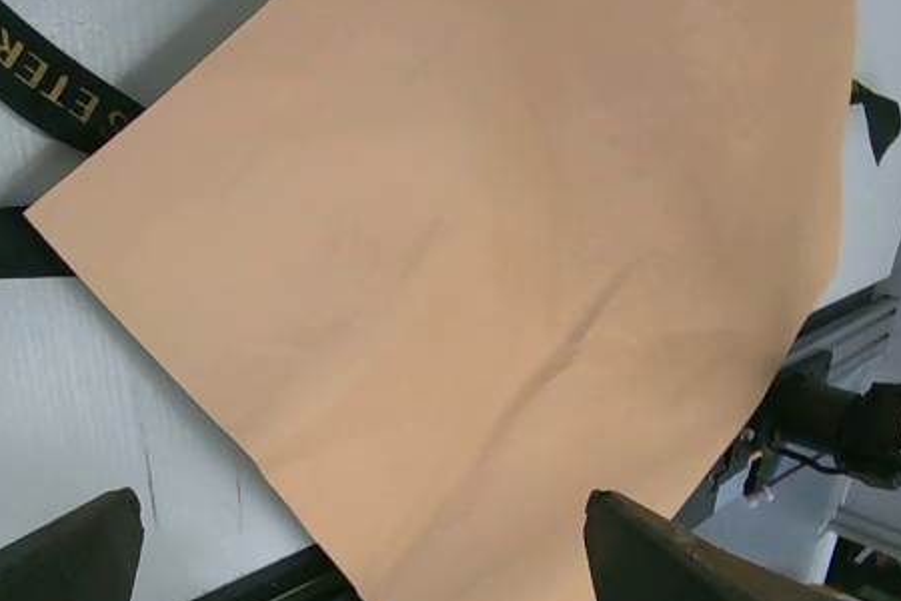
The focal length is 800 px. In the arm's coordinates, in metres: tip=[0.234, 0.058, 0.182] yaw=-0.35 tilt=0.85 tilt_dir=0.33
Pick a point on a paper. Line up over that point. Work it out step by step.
Paper: at (473, 235)
Spot straight below the gripper: (34, 324)
Gap right in the image ~ 0.211 m
Gap up in the image ~ 0.005 m
Image right, in the arm's axes = (cos(yaw), sin(yaw)) = (cos(-0.35), sin(-0.35)) = (0.939, -0.343)
Image up, in the arm's axes = (-sin(yaw), cos(yaw)) = (0.343, 0.939)
Move = gap right * image right + gap up * image up = 0.211 * (0.939, -0.343) + 0.005 * (0.343, 0.939) = (0.200, -0.068) m
Target = tip + move = (0.234, 0.058) + (0.200, -0.068) = (0.434, -0.010) m
Length of the move = sqrt(0.200**2 + (-0.068)**2) = 0.211 m
Lined up to begin with (within 0.02 m)? 0.211 >= 0.02, so no
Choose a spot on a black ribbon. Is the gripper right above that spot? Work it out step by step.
Black ribbon: at (37, 81)
Spot straight below the gripper: (34, 324)
Gap right in the image ~ 0.010 m
Gap up in the image ~ 0.074 m
Image right, in the arm's axes = (cos(yaw), sin(yaw)) = (cos(-0.35), sin(-0.35)) = (0.939, -0.343)
Image up, in the arm's axes = (-sin(yaw), cos(yaw)) = (0.343, 0.939)
Move = gap right * image right + gap up * image up = 0.010 * (0.939, -0.343) + 0.074 * (0.343, 0.939) = (0.035, 0.066) m
Target = tip + move = (0.234, 0.058) + (0.035, 0.066) = (0.269, 0.124) m
Length of the move = sqrt(0.035**2 + 0.066**2) = 0.075 m
Lined up (within 0.02 m)? 0.075 >= 0.02, so no
